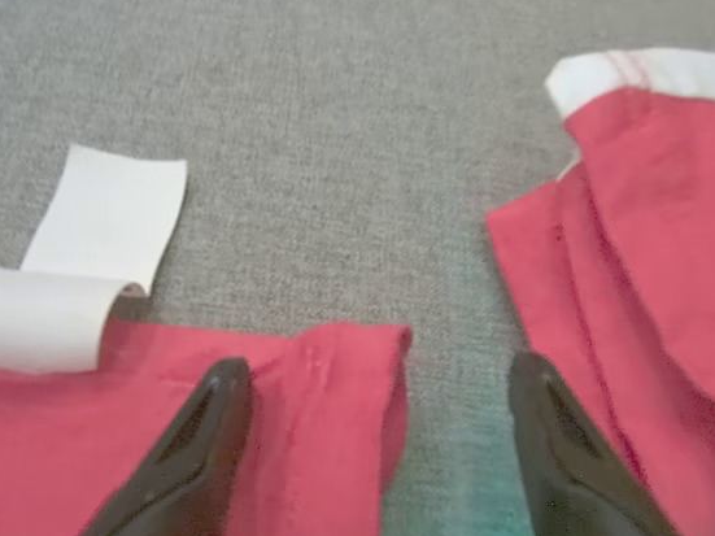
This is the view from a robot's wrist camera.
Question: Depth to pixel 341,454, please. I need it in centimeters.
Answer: 10.0

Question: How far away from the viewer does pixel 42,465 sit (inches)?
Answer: 3.8

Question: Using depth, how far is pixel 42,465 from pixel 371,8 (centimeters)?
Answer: 14.8

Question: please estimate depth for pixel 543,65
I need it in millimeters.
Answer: 183

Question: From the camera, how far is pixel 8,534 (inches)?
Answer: 3.6

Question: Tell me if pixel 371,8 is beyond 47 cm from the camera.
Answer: No.

